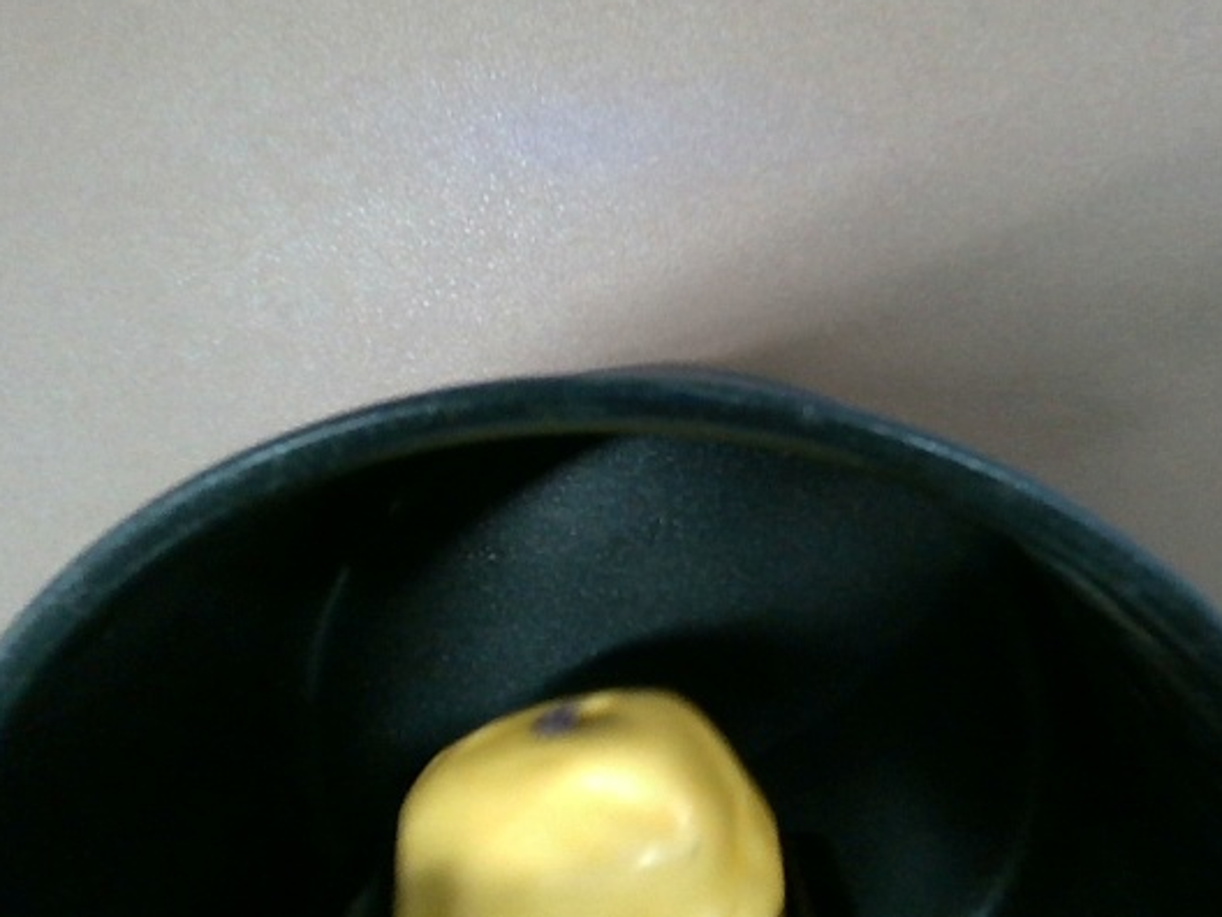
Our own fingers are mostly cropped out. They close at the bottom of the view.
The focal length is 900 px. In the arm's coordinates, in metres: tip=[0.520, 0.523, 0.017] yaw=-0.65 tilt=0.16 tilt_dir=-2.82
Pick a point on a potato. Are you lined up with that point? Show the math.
Potato: pixel (586, 904)
Spot straight below the gripper: (601, 873)
Error right in the image ~ 0.004 m
Error up in the image ~ 0.021 m (as if seen from straight overhead; perspective puts the point's pixel below the landing spot)
Image right, in the arm's axes = (cos(yaw), sin(yaw)) = (cos(-0.65), sin(-0.65)) = (0.796, -0.605)
Image up, in the arm's axes = (-sin(yaw), cos(yaw)) = (0.605, 0.796)
Move = error right * image right + error up * image up = 0.004 * (0.796, -0.605) + 0.021 * (0.605, 0.796) = (0.016, 0.014) m
New position = tip + move = (0.520, 0.523) + (0.016, 0.014) = (0.536, 0.537) m
Length of the move = sqrt(0.016**2 + 0.014**2) = 0.021 m
Lined up (within 0.02 m)? 0.021 >= 0.02, so no
